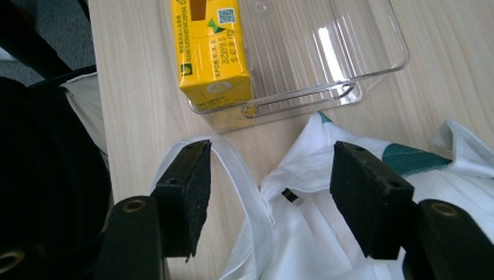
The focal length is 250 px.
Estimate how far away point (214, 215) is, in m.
0.24
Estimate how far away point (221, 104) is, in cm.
17.2
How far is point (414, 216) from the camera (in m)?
0.07
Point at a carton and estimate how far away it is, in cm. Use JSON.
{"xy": [212, 49], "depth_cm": 14.1}
